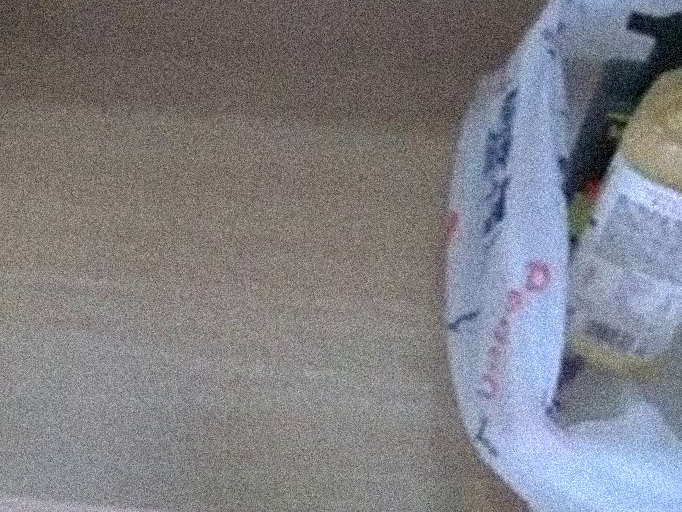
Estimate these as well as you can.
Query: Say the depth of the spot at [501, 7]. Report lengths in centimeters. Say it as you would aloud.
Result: seventy-one centimetres
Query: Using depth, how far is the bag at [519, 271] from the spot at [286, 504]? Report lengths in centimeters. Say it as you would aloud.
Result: fourteen centimetres
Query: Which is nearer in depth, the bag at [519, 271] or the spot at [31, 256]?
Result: the bag at [519, 271]
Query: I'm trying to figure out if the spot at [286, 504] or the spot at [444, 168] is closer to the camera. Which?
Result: the spot at [286, 504]
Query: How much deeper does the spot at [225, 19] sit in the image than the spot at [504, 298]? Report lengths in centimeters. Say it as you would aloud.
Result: twenty-three centimetres
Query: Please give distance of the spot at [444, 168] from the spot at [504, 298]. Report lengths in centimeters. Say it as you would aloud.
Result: eighteen centimetres
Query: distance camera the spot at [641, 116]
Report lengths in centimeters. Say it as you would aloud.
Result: forty-five centimetres
